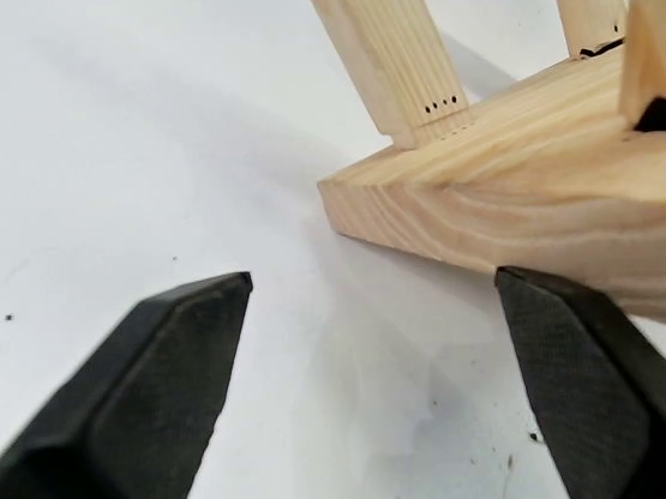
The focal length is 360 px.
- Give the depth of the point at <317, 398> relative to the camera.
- 14.5 cm
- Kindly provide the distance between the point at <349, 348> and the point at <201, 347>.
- 9.4 cm
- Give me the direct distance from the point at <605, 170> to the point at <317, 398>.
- 12.2 cm
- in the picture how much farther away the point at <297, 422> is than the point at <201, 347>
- 6.4 cm
